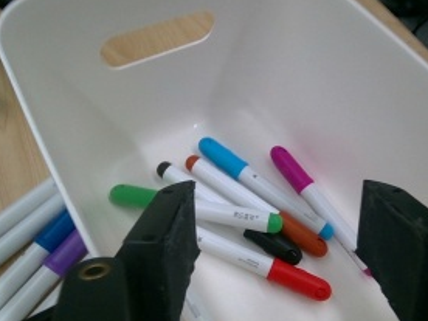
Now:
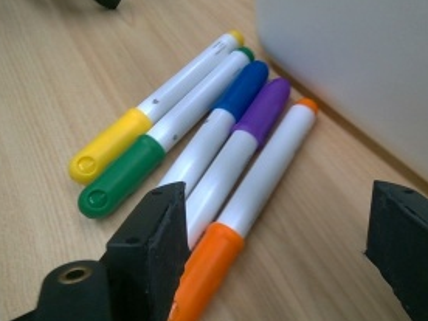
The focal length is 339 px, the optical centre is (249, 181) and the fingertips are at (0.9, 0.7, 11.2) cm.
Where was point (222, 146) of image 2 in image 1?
[28, 279]
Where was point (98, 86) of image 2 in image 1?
out of view
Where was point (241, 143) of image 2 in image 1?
[43, 277]
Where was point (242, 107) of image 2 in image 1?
[56, 243]
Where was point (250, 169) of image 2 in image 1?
[42, 301]
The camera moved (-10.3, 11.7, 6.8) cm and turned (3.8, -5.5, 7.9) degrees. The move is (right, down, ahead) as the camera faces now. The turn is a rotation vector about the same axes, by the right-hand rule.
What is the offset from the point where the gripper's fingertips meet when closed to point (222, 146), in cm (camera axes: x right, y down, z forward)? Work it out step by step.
In image 1: (28, 279)
Lens distortion: small
Without the rotation = (28, 279) rotated by (-3.8, 5.5, -7.9) degrees = (83, 324)
Disparity in y = 324 − 146 = 178 px
Pixels from centre = 324 − 181 = 143 px
Depth = (focal length × move down − pixels from centre × move ahead) ÷ disparity = (339 × 11.7 − 143 × 6.8) ÷ 178 = (3966.3 − 972.4) ÷ 178 = 2993.9 ÷ 178 = 16.8 cm
Right of the camera = (x − centre x) × depth ÷ focal length = (222 − 249) × 16.8 ÷ 339 = -1.3 cm
Down from the camera = (y − centre y) × depth ÷ focal length = (146 − 181) × 16.8 ÷ 339 = -1.7 cm
From the fingertips = (right, down, depth) − fingertips = (-1.3, -1.7, 16.8) − (0.9, 0.7, 11.2) = (-2.2, -2.4, 5.6) cm
Between the fingers? no
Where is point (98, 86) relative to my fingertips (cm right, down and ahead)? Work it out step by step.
In image 1: out of view, so can't triangulate
Estimated depth ≈ 21.0 cm
Right of the camera = (x − centre x) × depth ÷ focal length = (98 − 249) × 21.0 ÷ 339 = -9.4 cm
Down from the camera = (y − centre y) × depth ÷ focal length = (86 − 181) × 21.0 ÷ 339 = -5.9 cm
From the fingertips = (right, down, depth) − fingertips = (-9.4, -5.9, 21.0) − (0.9, 0.7, 11.2) = (-10.3, -6.6, 9.8) cm
Between the fingers? no
